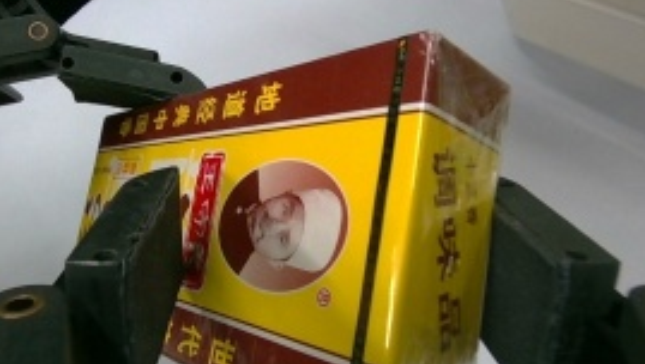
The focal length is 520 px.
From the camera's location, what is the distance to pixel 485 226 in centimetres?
7.9

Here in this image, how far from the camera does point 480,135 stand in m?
0.09

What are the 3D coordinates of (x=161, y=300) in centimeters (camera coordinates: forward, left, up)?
(8.4, 2.6, -1.9)

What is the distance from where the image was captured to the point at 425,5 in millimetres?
293

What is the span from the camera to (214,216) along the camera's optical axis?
0.10m

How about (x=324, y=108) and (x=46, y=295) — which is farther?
(x=324, y=108)

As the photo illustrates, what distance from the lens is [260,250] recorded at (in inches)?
3.59

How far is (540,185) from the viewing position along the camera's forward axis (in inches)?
8.64

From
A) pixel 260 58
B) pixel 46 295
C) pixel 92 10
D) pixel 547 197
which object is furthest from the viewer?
pixel 92 10

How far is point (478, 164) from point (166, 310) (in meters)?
0.06

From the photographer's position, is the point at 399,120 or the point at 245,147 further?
the point at 245,147

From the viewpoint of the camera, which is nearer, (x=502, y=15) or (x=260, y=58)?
(x=502, y=15)

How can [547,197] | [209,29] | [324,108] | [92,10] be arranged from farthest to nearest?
[92,10] → [209,29] → [547,197] → [324,108]

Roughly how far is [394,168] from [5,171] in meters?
0.38

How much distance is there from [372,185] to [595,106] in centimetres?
18.6

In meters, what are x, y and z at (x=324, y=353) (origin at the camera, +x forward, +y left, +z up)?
(0.078, 0.000, -0.025)

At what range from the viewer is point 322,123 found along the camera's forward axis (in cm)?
8.8

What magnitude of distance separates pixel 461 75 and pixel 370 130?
0.055 ft

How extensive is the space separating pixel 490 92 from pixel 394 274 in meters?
0.04

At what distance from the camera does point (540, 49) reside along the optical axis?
25.2cm

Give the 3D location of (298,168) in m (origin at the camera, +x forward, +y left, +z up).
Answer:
(0.090, 0.004, 0.002)

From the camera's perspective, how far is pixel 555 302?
0.07 meters

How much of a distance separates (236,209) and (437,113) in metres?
0.04
